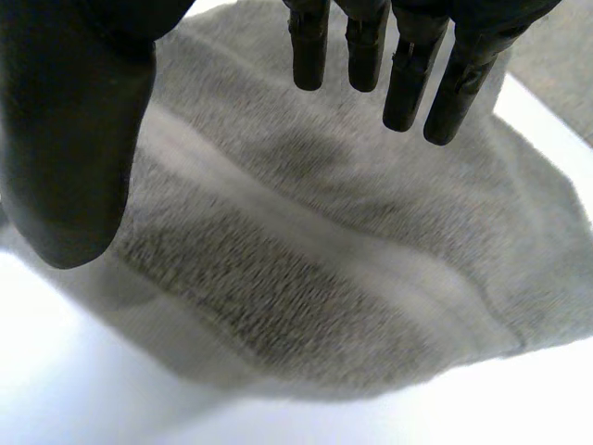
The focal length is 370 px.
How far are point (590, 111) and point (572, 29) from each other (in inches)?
5.89

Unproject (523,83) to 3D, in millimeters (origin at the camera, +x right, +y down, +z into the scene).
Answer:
(445, -262, 697)

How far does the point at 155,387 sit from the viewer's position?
0.491 ft

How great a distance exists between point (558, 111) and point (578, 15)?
0.520ft

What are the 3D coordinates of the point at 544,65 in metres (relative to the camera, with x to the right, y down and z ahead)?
(0.466, -0.286, 0.670)

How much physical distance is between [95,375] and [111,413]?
1.6 centimetres

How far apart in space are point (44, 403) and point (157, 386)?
40mm

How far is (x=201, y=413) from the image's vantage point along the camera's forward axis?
150 mm

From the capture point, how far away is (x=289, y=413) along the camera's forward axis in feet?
0.526

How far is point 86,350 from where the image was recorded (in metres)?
0.146

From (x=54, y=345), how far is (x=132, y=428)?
45mm

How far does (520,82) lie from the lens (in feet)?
2.300

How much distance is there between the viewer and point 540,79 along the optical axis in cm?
67.6

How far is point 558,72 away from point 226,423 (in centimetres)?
79.5

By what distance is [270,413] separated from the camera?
158 mm

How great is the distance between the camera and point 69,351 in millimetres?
144

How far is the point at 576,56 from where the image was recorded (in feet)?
2.067

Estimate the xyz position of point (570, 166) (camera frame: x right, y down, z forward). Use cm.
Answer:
(36.9, -7.1, 48.1)
